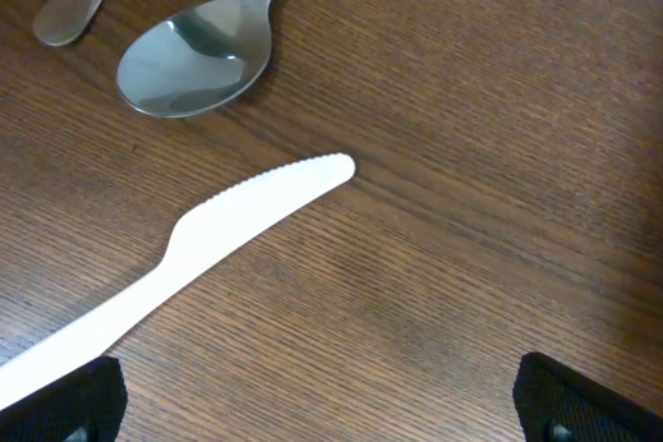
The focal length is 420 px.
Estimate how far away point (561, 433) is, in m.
0.082
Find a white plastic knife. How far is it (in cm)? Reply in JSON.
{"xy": [235, 216], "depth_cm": 16.0}
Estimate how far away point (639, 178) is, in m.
0.162
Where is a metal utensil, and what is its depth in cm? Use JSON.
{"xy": [59, 32], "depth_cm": 16.8}
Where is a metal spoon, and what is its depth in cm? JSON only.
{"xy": [196, 61], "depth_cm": 15.0}
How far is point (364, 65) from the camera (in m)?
0.166
